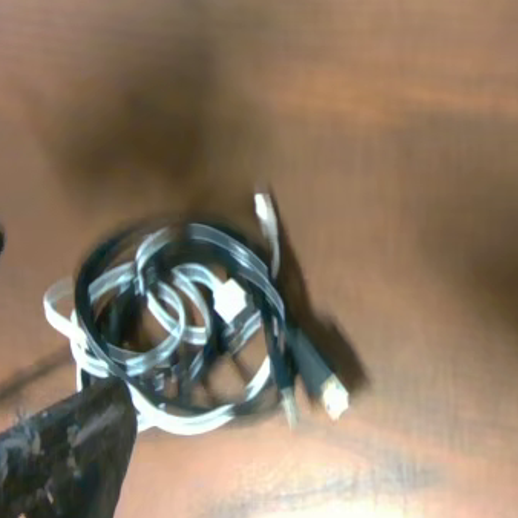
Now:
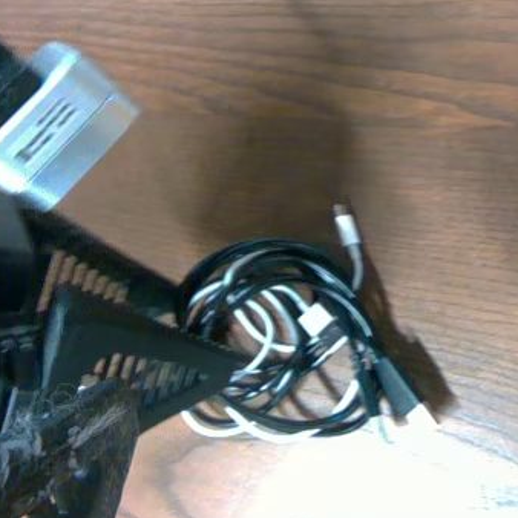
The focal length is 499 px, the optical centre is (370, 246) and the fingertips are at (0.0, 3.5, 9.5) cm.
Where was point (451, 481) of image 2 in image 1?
[364, 465]
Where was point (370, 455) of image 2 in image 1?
[283, 443]
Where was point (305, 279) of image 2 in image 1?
[221, 260]
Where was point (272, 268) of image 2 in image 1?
[184, 249]
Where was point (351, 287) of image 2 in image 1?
[268, 269]
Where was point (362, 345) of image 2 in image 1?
[278, 329]
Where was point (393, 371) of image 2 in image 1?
[308, 351]
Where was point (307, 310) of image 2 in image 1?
[220, 288]
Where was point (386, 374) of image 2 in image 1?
[302, 356]
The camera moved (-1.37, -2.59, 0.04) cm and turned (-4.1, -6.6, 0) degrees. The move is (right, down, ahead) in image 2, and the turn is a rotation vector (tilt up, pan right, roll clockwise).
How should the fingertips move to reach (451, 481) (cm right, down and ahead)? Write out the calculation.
Match in image 1: (364, 465)
Lens distortion: small
Corrected for the turn = (364, 465) rotated by (4.1, 6.6, 0) degrees = (421, 425)
Disparity in y = 425 - 481 = -56 px
Pixels from centre = 425 - 246 = 179 px
Depth = (focal length · move down - pixels from centre · move ahead) / disparity = (499 · (-2.59) - 179 · 0.04) / (-56) = (-1292.41 - 7.16) / (-56) = -1299.57 / (-56) = 23.2 cm
Right of the camera = (x - centre x) · depth / focal length = (451 - 370) · 23.2 / 499 = 3.8 cm
Down from the camera = (y - centre y) · depth / focal length = (481 - 246) · 23.2 / 499 = 10.9 cm
From the fingertips = (right, down, depth) - fingertips = (3.8, 10.9, 23.2) - (0.0, 3.5, 9.5) = (3.8, 7.4, 13.7) cm
Between the fingers? no
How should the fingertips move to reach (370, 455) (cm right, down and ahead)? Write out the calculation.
Match in image 1: (283, 443)
Lens distortion: small
Corrected for the turn = (283, 443) rotated by (4.1, 6.6, 0) degrees = (343, 401)
Disparity in y = 401 - 455 = -54 px
Pixels from centre = 401 - 246 = 155 px
Depth = (focal length · move down - pixels from centre · move ahead) / disparity = (499 · (-2.59) - 155 · 0.04) / (-54) = (-1292.41 - 6.2) / (-54) = -1298.61 / (-54) = 24.0 cm
Right of the camera = (x - centre x) · depth / focal length = (370 - 370) · 24.0 / 499 = 0.0 cm
Down from the camera = (y - centre y) · depth / focal length = (455 - 246) · 24.0 / 499 = 10.1 cm
From the fingertips = (right, down, depth) - fingertips = (0.0, 10.1, 24.0) - (0.0, 3.5, 9.5) = (0.0, 6.6, 14.5) cm
Between the fingers? no
